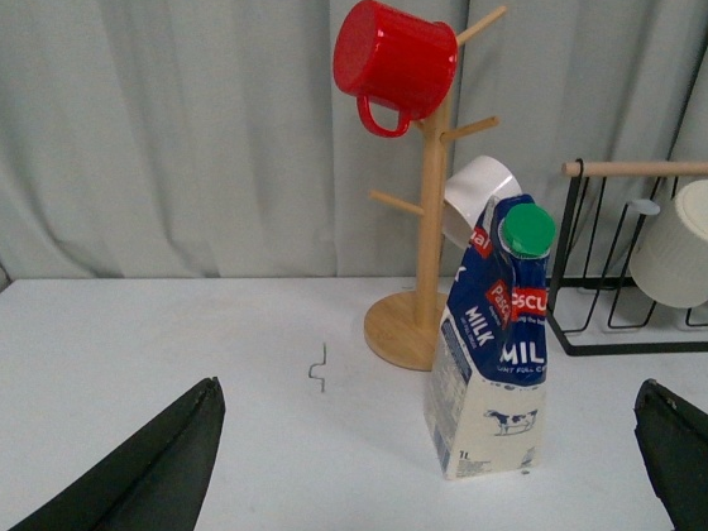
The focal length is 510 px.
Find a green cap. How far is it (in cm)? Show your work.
Pixel: (527, 230)
Edge pixels: (501, 230), (555, 230)
Size in the image = 555 - 501 = 54 px
Actual size: about 3.0 cm
Depth = focal length * actual size / size in the image = 510 * 3.0 / 54 = 28.3 cm
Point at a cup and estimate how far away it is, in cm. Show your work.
Pixel: (395, 60)
Edge pixels: (371, 131), (409, 14)
Size in the image = sqrt((409 - 371)^2 + (131 - 14)^2) = 123 px
Actual size: about 8.3 cm
Depth = focal length * actual size / size in the image = 510 * 8.3 / 123 = 34.4 cm
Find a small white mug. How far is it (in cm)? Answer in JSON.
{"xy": [707, 231], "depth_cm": 40.0}
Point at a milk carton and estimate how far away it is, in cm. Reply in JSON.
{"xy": [484, 396], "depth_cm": 31.6}
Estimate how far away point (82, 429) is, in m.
0.416
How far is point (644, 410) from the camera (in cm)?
9.8
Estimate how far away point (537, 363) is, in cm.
29.7
